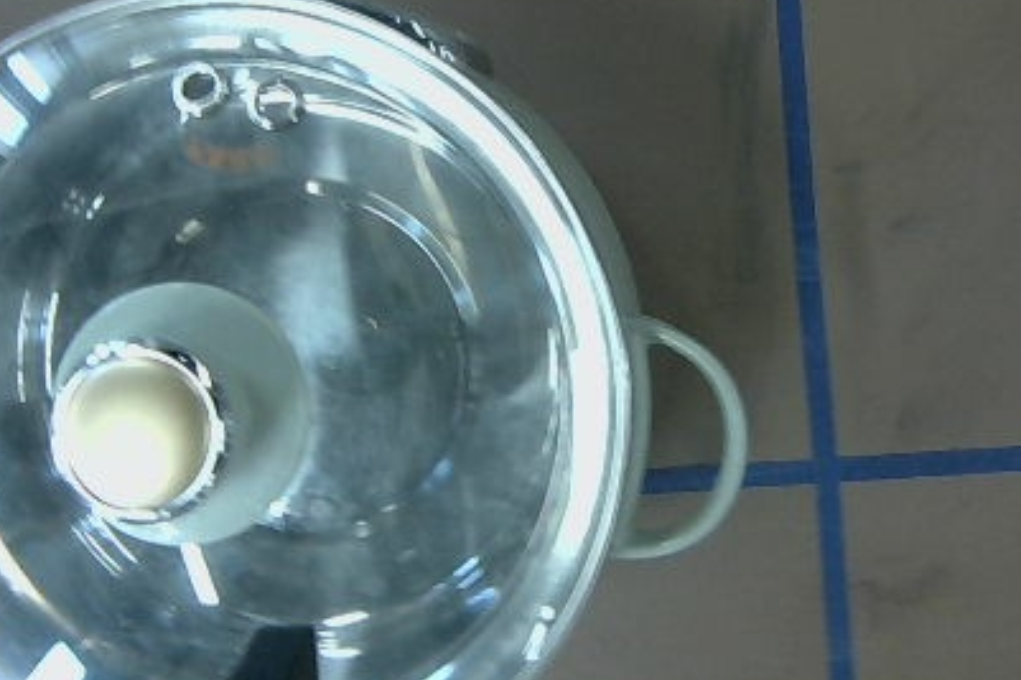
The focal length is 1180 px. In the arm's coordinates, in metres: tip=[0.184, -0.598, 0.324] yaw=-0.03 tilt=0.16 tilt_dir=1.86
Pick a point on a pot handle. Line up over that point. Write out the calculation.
Pot handle: pixel (663, 543)
Where the gripper would land: (656, 398)
Offset right in the picture ≈ 0.002 m
Offset up in the picture ≈ -0.055 m
Picture right, in the arm's axes = (cos(yaw), sin(yaw)) = (cos(-0.03), sin(-0.03)) = (1.000, -0.030)
Picture up, in the arm's axes = (-sin(yaw), cos(yaw)) = (0.030, 1.000)
Move = offset right * picture right + offset up * picture up = 0.002 * (1.000, -0.030) + (-0.055) * (0.030, 1.000) = (0.000, -0.055) m
New position = tip + move = (0.184, -0.598) + (0.000, -0.055) = (0.184, -0.653) m
Distance to move = sqrt(0.000^2 + (-0.055)^2) = 0.055 m
Already lined up (within 0.02 m)? 0.055 >= 0.02, so no
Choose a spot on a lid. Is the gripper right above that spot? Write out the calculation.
Lid: pixel (222, 327)
Where the gripper would land: (656, 398)
Offset right in the picture ≈ -0.113 m
Offset up in the picture ≈ 0.039 m
Picture right, in the arm's axes = (cos(yaw), sin(yaw)) = (cos(-0.03), sin(-0.03)) = (1.000, -0.030)
Picture up, in the arm's axes = (-sin(yaw), cos(yaw)) = (0.030, 1.000)
Move = offset right * picture right + offset up * picture up = -0.113 * (1.000, -0.030) + 0.039 * (0.030, 1.000) = (-0.112, 0.042) m
New position = tip + move = (0.184, -0.598) + (-0.112, 0.042) = (0.072, -0.556) m
Distance to move = sqrt((-0.112)^2 + 0.042^2) = 0.120 m
Lined up (within 0.02 m)? 0.120 >= 0.02, so no
